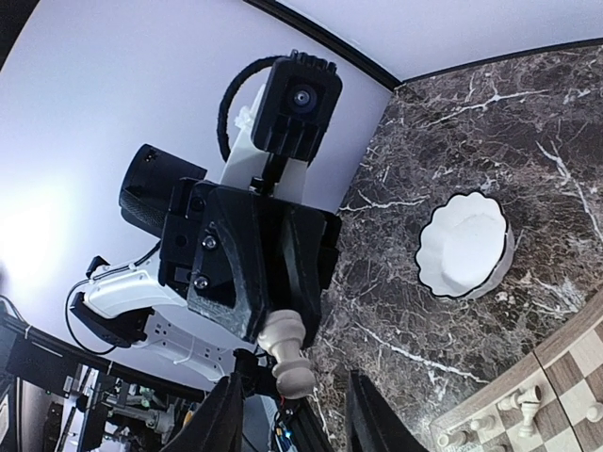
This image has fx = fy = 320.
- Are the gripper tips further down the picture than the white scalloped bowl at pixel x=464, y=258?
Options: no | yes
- yes
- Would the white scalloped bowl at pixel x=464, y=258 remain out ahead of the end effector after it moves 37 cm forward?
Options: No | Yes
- No
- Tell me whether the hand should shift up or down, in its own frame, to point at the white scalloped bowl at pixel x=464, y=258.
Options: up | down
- down
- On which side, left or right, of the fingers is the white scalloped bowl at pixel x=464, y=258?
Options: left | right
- right
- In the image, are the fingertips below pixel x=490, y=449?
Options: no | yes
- no
